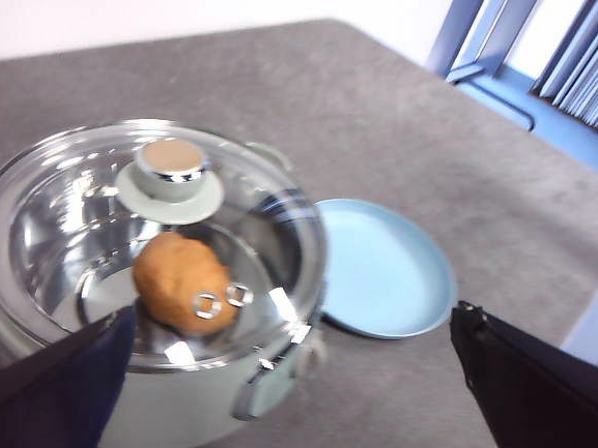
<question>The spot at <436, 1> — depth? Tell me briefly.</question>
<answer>About 57.4 in.</answer>
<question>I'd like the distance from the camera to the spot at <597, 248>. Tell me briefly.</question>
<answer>Around 27.6 in.</answer>
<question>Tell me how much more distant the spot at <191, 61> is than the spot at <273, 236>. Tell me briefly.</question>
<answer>Around 15.4 in, I think.</answer>
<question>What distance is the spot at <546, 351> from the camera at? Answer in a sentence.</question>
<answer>Its depth is about 3.3 in.</answer>
